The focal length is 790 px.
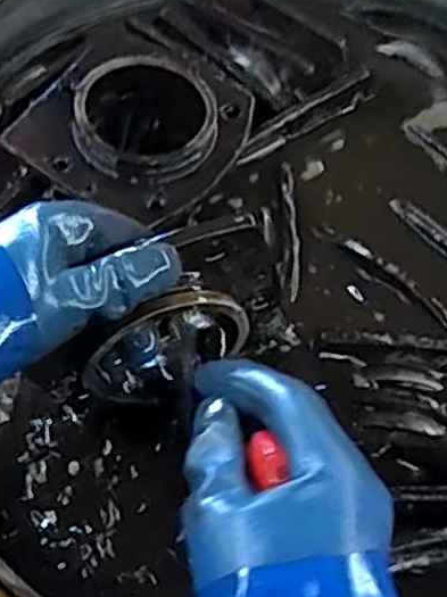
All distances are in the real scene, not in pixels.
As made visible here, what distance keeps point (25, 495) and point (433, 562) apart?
25.7 centimetres

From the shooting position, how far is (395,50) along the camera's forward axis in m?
0.72

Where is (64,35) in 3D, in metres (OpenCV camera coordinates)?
(-0.139, -0.228, 0.697)

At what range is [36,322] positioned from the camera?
38.3 centimetres

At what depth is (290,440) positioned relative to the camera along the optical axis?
1.101 feet

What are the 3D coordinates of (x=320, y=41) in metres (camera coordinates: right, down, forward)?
(0.082, -0.220, 0.704)

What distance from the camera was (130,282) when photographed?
40.1cm

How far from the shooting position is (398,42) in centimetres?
72.2

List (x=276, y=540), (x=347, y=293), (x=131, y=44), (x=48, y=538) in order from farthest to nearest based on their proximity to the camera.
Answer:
(x=131, y=44), (x=347, y=293), (x=48, y=538), (x=276, y=540)

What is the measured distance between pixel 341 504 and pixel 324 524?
1.1 centimetres

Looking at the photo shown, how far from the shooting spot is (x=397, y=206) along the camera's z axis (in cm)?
63.1

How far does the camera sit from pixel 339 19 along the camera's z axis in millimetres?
740

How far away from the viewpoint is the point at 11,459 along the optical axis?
0.51 meters

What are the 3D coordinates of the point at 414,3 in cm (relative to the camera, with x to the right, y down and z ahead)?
(16.0, -24.8, 70.1)

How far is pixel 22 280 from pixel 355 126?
382 mm

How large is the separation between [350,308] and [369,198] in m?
0.10

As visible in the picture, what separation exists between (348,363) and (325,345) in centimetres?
2.0

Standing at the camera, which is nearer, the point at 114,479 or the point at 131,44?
the point at 114,479

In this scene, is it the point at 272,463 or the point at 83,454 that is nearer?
the point at 272,463

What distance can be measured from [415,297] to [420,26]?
0.26 metres

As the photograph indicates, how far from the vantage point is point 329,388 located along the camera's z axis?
54.9 cm

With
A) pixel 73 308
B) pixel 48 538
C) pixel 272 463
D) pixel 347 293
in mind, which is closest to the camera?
pixel 272 463

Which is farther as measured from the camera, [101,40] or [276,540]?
[101,40]
